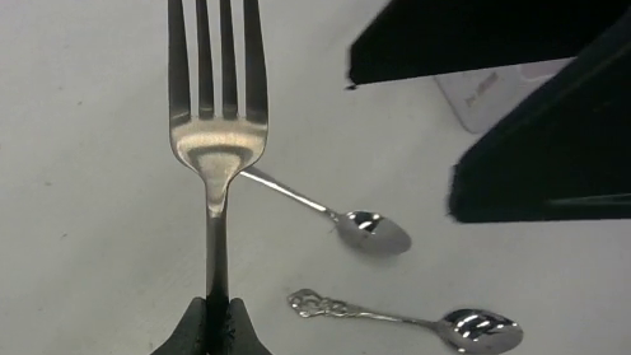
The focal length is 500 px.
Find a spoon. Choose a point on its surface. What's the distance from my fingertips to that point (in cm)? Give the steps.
Where the fingertips would meet: at (214, 334), depth ~ 14.8 cm
Spoon: at (476, 331), depth ~ 34.6 cm
Ahead = object depth - fingertip depth = 34.6 - 14.8 = 19.8 cm
Right of the fingertips ~ 17.3 cm
Down from the fingertips ~ 3.1 cm
Straight-line distance = sqrt(ahead**2 + right**2 + down**2) = sqrt(19.8**2 + 17.3**2 + 3.1**2) = 26.5 cm
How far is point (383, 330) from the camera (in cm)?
35.1
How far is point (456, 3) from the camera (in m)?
0.149
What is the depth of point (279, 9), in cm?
45.1
